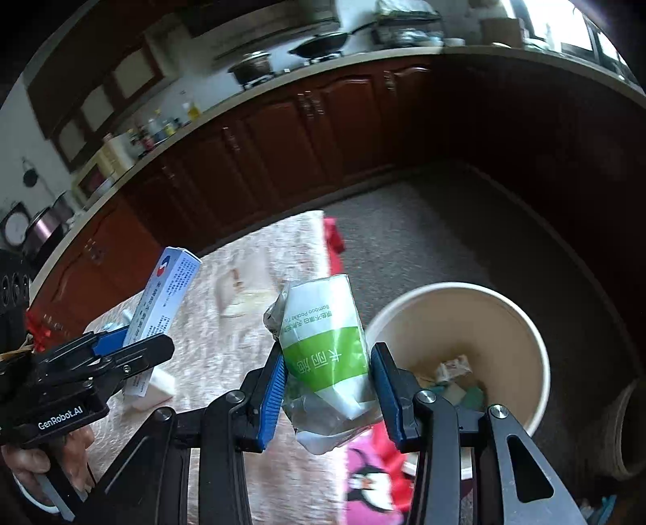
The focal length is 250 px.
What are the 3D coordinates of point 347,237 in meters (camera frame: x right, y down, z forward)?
(0.116, -0.240, 1.230)

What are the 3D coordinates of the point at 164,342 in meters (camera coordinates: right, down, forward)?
(-0.102, 0.037, 0.132)

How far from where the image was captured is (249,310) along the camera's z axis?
314 millimetres

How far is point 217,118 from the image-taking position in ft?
3.128

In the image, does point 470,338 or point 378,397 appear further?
point 470,338

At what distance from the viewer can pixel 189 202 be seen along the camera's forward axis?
4.111 ft

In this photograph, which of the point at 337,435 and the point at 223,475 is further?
the point at 337,435

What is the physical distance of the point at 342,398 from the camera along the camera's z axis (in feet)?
0.299

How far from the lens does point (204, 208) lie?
1.303m

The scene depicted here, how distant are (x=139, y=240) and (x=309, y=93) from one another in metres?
1.272

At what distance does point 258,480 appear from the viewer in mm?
135

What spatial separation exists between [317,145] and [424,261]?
0.820m

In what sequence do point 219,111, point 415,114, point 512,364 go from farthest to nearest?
1. point 415,114
2. point 219,111
3. point 512,364

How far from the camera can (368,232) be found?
1209 mm

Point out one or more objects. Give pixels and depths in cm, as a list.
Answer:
- beige paper bucket [521, 323]: 26.2 cm

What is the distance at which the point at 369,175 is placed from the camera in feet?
4.481

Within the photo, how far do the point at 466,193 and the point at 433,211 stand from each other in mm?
273

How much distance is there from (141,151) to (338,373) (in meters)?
1.866
